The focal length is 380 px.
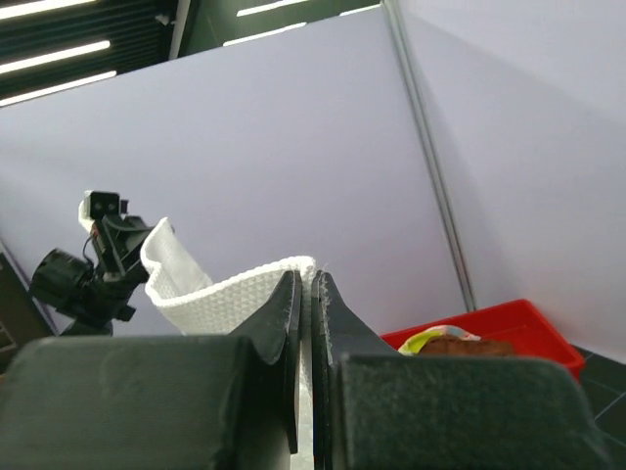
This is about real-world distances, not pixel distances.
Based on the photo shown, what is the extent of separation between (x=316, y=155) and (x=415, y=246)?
398 millimetres

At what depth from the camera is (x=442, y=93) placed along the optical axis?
3.195ft

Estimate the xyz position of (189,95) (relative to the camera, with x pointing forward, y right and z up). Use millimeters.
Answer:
(845, -278, 308)

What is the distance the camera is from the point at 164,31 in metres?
3.294

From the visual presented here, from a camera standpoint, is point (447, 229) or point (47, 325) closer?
point (47, 325)

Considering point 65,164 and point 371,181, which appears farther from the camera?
point 371,181

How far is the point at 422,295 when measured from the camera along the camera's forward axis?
1.145 m

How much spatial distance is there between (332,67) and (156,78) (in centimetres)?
41.7

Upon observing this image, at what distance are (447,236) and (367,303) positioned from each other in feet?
1.051

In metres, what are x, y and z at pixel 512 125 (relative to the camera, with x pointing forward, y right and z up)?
(0.839, 0.436, 0.240)

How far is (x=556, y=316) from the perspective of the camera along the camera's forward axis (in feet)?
3.103

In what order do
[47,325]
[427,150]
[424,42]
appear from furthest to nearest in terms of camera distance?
[427,150]
[424,42]
[47,325]

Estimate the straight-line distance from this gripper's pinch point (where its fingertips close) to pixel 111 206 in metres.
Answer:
0.493

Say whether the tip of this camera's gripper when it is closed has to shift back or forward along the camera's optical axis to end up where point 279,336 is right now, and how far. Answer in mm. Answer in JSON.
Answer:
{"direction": "back", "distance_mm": 66}

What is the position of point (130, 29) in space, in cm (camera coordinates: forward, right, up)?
(305.1, -148.1, 164.7)

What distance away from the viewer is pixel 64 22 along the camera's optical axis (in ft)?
8.447

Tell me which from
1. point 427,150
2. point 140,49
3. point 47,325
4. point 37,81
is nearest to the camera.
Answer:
point 47,325

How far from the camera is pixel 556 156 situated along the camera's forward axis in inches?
30.62

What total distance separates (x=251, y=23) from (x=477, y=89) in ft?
8.749

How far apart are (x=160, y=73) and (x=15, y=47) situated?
2.642 meters

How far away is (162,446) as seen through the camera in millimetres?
29

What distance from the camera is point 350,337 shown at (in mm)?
83

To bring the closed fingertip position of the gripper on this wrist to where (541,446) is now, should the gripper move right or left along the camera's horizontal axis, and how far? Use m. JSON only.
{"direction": "right", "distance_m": 0.020}

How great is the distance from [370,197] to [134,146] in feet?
1.936

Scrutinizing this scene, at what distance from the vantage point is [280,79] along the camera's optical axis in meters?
0.913

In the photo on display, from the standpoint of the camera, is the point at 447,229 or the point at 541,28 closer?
the point at 541,28

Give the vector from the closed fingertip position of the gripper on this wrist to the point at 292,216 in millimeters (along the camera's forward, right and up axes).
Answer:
(820, -51, 62)
